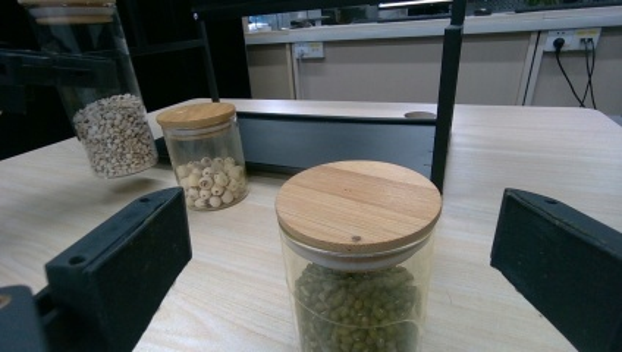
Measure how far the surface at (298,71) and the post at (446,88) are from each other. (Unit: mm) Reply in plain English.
The Euclidean distance from the surface at (298,71) to the post at (446,88) measures 1848 millimeters.
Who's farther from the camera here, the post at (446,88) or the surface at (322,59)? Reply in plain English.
In terms of distance to the camera, between the post at (446,88) and the surface at (322,59) the larger belongs to the surface at (322,59).
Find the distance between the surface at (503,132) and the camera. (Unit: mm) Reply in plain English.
The camera is separated from the surface at (503,132) by 457 millimeters.
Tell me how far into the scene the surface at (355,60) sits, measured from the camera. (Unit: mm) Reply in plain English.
The depth of the surface at (355,60) is 1829 millimeters.
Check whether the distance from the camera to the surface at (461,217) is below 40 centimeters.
Yep.
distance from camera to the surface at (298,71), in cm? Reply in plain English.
The camera sees the surface at (298,71) at a depth of 197.0 centimeters.
